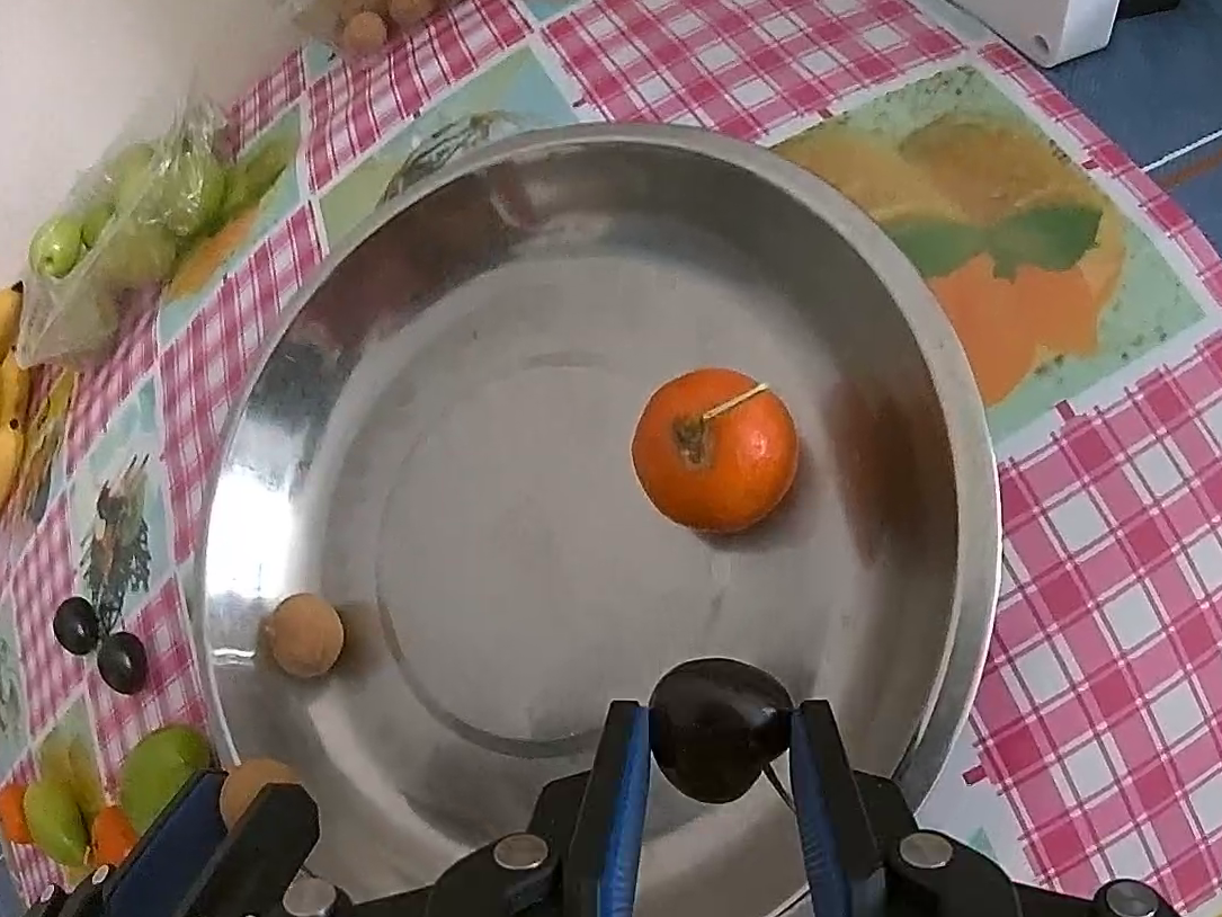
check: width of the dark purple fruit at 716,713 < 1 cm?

nope

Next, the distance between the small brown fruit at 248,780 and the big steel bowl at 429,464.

10.9 cm

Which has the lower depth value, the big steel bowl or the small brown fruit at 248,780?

the small brown fruit

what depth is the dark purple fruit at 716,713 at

12.3 cm

